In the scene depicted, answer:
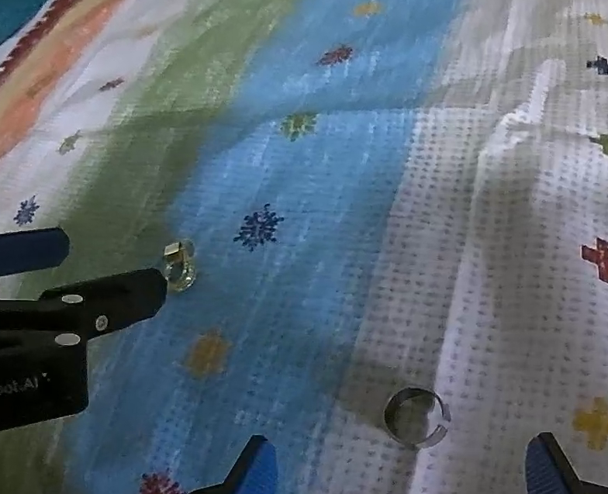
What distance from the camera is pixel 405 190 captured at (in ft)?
0.614

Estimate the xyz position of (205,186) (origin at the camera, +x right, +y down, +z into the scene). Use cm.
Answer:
(-5.0, -3.1, 23.3)

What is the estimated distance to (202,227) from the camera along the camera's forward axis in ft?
0.719

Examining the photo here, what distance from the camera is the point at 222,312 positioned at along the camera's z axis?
0.623 feet

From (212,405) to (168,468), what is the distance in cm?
3.0

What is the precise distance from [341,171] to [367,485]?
0.422 ft

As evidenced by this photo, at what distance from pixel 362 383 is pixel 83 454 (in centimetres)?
12.6

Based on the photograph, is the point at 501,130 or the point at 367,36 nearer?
the point at 501,130

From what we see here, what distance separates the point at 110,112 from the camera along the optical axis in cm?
31.1

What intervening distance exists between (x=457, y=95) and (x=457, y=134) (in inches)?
1.05

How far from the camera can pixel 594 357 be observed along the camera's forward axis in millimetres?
125

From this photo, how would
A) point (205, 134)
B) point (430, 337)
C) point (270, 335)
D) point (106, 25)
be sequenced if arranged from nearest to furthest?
1. point (430, 337)
2. point (270, 335)
3. point (205, 134)
4. point (106, 25)

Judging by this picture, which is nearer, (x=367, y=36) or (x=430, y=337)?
(x=430, y=337)

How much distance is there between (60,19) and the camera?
520mm

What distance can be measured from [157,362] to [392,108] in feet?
0.499

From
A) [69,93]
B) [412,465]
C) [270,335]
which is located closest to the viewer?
[412,465]

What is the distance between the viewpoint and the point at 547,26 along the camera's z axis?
0.220m

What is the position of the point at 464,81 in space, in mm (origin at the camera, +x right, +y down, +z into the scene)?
(72, -82, 211)

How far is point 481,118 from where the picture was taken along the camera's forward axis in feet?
0.634

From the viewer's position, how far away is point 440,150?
19.2cm

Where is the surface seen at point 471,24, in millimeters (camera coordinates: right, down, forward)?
(86, -129, 237)

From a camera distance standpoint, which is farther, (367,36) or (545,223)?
(367,36)

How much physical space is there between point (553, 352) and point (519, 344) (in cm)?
1.1
